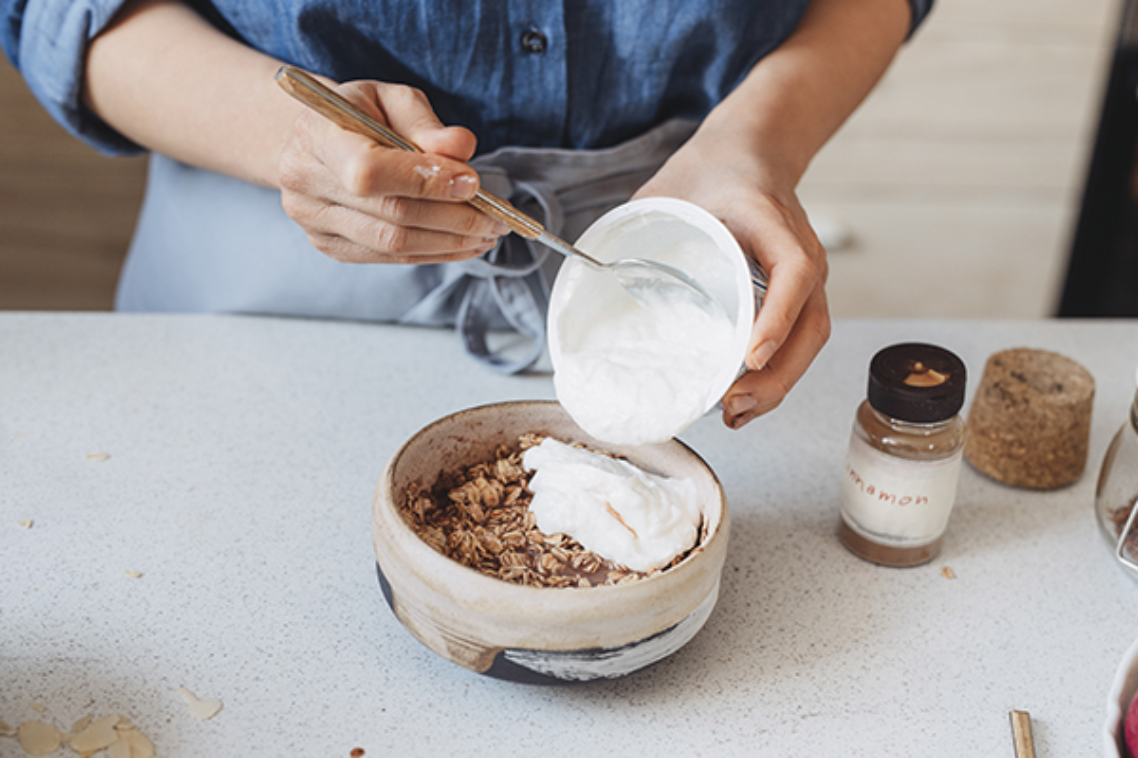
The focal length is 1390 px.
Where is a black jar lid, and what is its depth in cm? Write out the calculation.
Pixel: (917, 383)
Endpoints: (869, 379), (964, 385)
Size in the image = √((964 − 869)² + (385 − 379)²) = 95 px
Physical size ≈ 3.9 cm
Distance from the camera = focal length × physical size / size in the image = 1390 × 3.9 / 95 = 57.1 cm
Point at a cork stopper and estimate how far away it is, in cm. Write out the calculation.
Pixel: (1030, 419)
Endpoints: (1019, 486), (1044, 351)
Size in the image = √((1044 − 1019)² + (486 − 351)²) = 137 px
Physical size ≈ 6.4 cm
Distance from the camera = focal length × physical size / size in the image = 1390 × 6.4 / 137 = 64.9 cm
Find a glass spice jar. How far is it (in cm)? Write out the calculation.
Pixel: (903, 455)
Endpoints: (884, 563), (924, 343)
Size in the image = √((924 − 884)² + (563 − 343)²) = 224 px
Physical size ≈ 9.3 cm
Distance from the camera = focal length × physical size / size in the image = 1390 × 9.3 / 224 = 57.7 cm
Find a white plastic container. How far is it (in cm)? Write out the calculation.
Pixel: (640, 343)
Endpoints: (604, 440), (698, 207)
Size in the image = √((698 − 604)² + (440 − 207)²) = 251 px
Physical size ≈ 10.3 cm
Distance from the camera = focal length × physical size / size in the image = 1390 × 10.3 / 251 = 57.0 cm
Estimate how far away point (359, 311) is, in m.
0.77
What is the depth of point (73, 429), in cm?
66.8
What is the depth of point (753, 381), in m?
0.57
